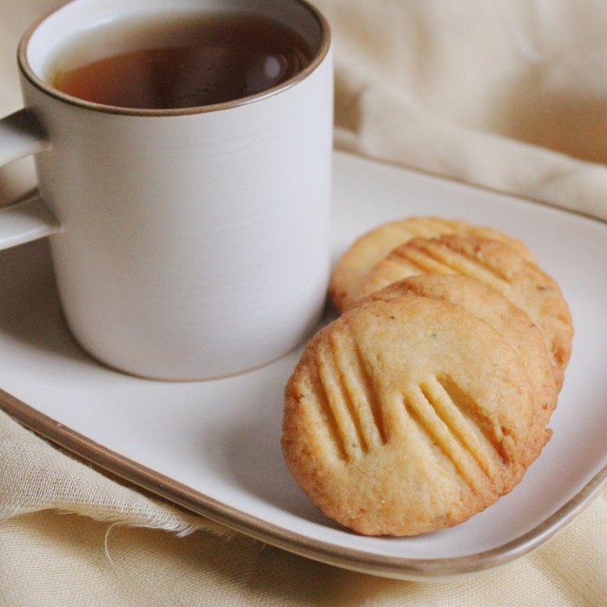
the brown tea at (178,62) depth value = 455mm
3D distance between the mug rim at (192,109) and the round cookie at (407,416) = 90mm
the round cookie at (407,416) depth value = 402mm
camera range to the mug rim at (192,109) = 411mm
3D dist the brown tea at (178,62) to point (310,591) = 144mm
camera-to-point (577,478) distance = 412mm
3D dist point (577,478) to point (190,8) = 170mm
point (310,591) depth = 407mm
